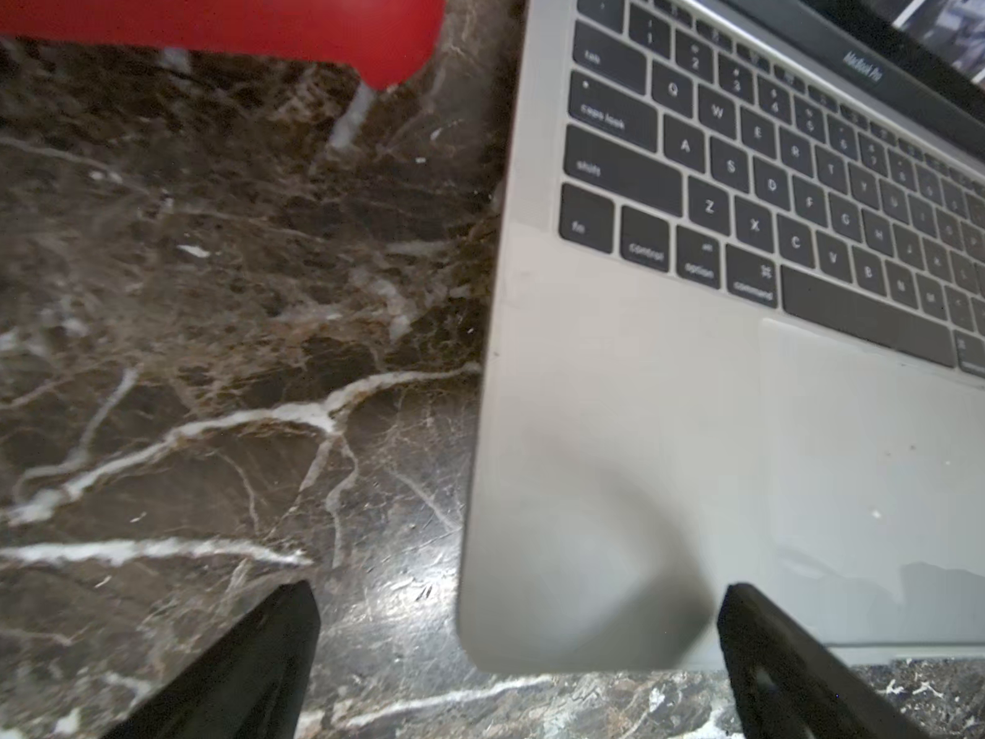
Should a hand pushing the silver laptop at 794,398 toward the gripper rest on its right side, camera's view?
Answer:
yes
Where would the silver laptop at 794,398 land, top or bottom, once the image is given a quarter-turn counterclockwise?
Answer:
top
